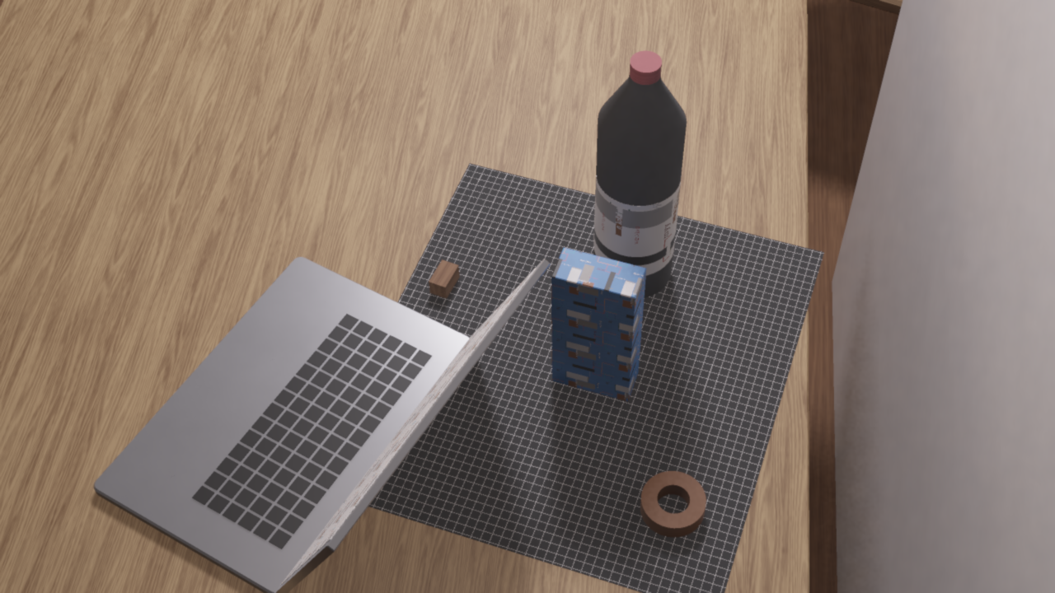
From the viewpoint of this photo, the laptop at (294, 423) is 1.4 metres away.
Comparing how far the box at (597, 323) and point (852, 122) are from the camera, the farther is point (852, 122).
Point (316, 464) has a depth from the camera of 1.4 metres.
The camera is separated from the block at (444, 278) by 1.5 metres.
